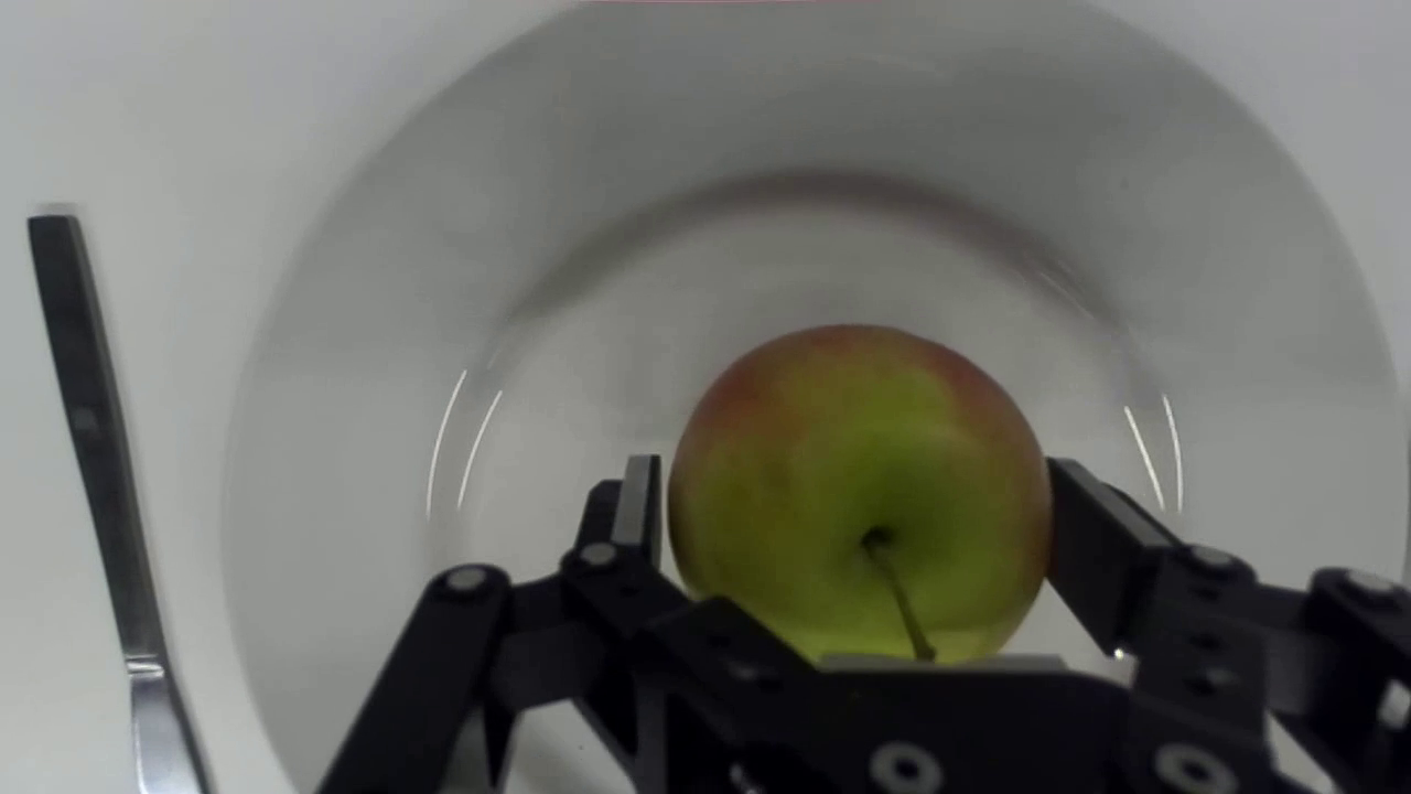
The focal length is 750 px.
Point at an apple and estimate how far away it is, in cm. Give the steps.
Position in the image: (854, 475)
Edges: (669, 490), (1049, 496)
Span in the image = sqrt((1049 - 669)^2 + (496 - 490)^2) = 380 px
True span ≈ 6.8 cm
Distance from the camera = focal length * true span / span in the image = 750 * 6.8 / 380 = 13.4 cm
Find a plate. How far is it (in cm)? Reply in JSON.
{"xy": [332, 441], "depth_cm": 16.6}
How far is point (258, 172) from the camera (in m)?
0.174
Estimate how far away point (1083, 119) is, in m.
0.161
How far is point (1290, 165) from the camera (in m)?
0.160
